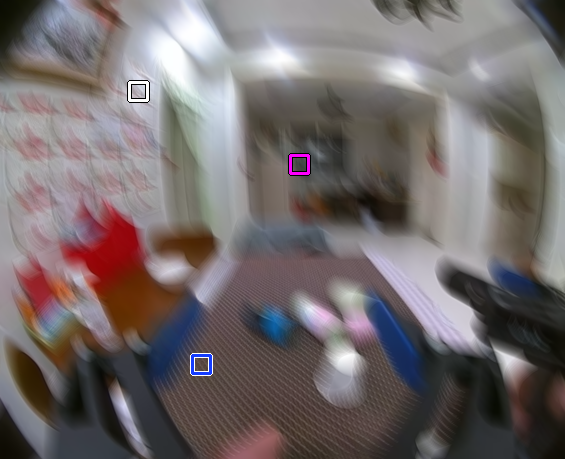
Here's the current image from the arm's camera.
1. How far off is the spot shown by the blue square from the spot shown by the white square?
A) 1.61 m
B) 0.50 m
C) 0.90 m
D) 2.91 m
A)
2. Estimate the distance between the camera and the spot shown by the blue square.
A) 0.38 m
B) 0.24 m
A)
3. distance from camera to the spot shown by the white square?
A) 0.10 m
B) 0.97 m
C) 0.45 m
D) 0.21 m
B)
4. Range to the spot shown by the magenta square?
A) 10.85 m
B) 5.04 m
B)
